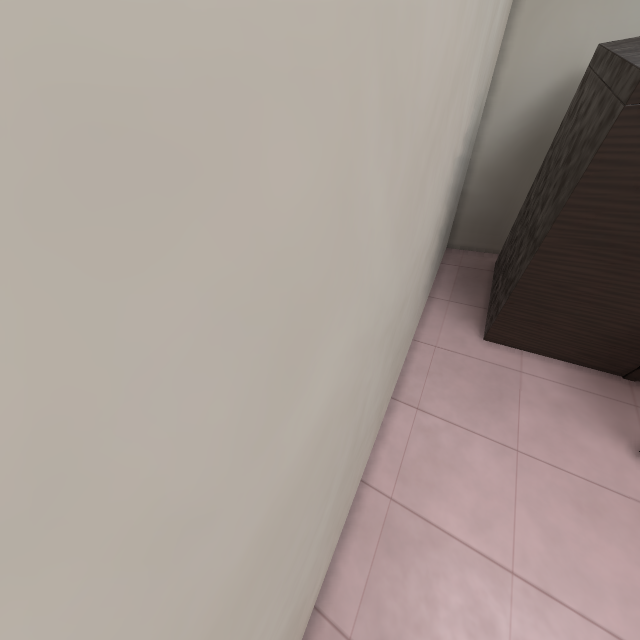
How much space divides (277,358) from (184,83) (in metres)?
0.120

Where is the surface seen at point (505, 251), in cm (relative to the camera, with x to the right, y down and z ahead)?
(100.5, -37.1, 124.7)

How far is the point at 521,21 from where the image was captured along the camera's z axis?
88.5 centimetres

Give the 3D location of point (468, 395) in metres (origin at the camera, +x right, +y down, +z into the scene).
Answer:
(0.622, 0.316, 0.963)

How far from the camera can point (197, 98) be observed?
6.8cm

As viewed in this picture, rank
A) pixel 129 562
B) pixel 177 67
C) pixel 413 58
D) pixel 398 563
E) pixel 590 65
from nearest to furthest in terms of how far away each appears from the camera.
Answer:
pixel 177 67
pixel 129 562
pixel 413 58
pixel 398 563
pixel 590 65

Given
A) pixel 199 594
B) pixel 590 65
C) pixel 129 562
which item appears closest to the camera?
pixel 129 562

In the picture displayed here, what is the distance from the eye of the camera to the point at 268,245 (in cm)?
11.0

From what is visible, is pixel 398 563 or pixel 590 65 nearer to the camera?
pixel 398 563

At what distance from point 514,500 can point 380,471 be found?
0.414 metres

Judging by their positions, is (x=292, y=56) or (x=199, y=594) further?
(x=199, y=594)

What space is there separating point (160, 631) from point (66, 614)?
0.076 metres

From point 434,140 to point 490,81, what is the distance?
1.135 m

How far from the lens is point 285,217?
115mm

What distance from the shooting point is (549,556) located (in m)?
0.648

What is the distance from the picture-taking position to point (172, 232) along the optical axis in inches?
2.84

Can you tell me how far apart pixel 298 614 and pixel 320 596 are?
0.291 meters

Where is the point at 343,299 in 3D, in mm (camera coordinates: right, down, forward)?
(22, -19, 212)

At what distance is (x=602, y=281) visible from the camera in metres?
0.726

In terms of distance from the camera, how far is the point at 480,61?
56.2cm

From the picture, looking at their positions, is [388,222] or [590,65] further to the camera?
[590,65]

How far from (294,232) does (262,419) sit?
116 mm

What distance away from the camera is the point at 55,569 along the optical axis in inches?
2.74
